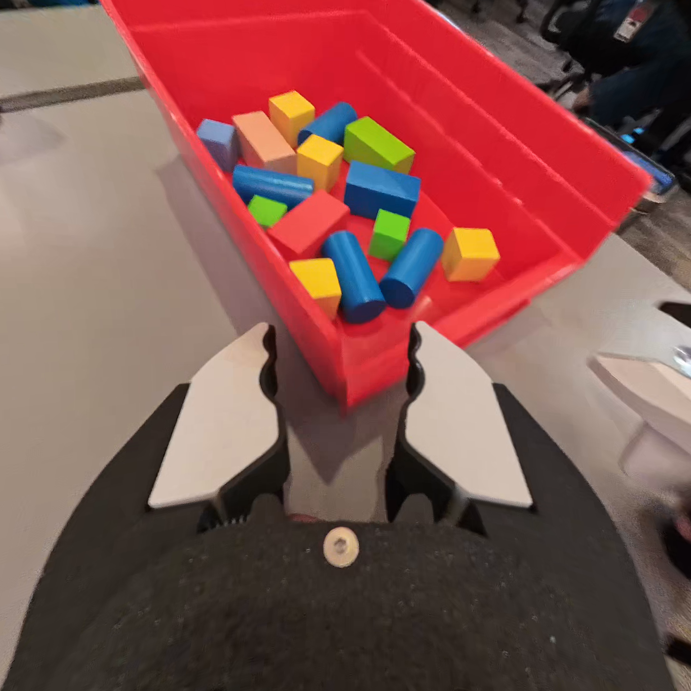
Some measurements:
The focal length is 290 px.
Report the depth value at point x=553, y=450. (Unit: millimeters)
69
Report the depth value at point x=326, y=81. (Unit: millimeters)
286
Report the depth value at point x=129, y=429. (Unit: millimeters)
166
